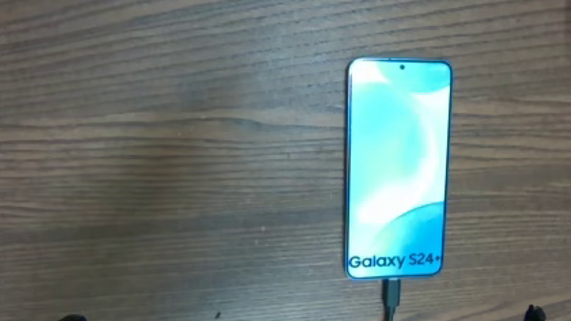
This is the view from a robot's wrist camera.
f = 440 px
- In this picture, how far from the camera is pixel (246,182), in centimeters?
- ~31.2 centimeters.
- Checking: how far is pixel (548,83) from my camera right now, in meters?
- ~0.327 meters.
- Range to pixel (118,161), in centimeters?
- ~30.2 centimeters.
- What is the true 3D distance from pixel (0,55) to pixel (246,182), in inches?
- ~6.8 inches.
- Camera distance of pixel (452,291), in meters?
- ~0.337 meters.
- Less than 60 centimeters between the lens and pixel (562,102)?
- Yes.
